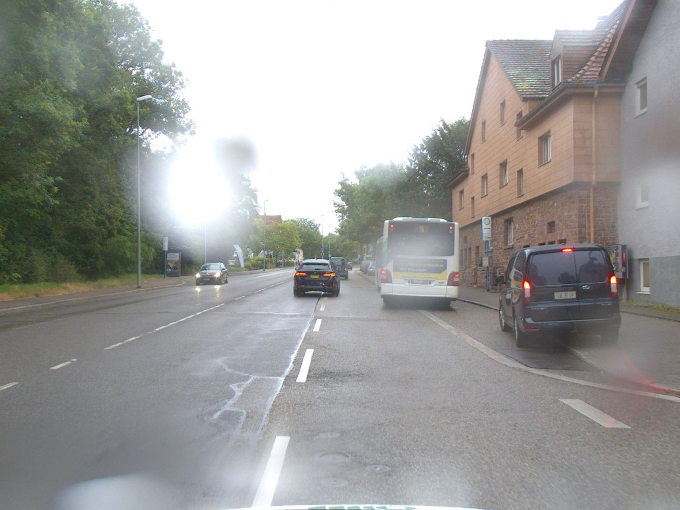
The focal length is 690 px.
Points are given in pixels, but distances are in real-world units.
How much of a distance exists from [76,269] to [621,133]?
29.3 m

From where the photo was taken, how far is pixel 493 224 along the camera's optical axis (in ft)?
114

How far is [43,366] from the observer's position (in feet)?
30.6

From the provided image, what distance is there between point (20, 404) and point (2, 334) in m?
7.90

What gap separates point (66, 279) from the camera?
37889 mm

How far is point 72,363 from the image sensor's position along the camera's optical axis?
9682mm

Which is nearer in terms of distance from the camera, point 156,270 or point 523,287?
point 523,287

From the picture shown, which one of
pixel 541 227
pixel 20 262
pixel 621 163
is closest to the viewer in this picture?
pixel 621 163

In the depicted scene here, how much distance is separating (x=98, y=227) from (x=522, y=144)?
2662 cm

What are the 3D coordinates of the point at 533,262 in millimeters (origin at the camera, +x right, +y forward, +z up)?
(3473, 12420, -117)

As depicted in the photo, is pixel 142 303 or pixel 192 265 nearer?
pixel 142 303

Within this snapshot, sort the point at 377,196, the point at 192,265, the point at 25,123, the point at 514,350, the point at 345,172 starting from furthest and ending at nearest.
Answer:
the point at 192,265 > the point at 345,172 > the point at 377,196 > the point at 25,123 > the point at 514,350

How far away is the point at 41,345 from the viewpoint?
11785mm

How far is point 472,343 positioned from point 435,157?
36.3m

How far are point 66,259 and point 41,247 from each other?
5.24 metres

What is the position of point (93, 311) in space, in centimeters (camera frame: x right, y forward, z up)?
(-733, 2029, -160)

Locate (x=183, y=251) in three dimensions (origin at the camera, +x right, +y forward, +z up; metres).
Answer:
(-16.48, 71.84, 0.32)

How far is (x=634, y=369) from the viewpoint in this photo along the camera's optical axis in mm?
9990

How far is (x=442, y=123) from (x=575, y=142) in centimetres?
2453

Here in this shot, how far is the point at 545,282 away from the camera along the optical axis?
12.3 m

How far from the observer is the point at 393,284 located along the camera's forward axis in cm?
2206

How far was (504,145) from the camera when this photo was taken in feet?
105

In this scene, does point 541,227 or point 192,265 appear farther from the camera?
point 192,265
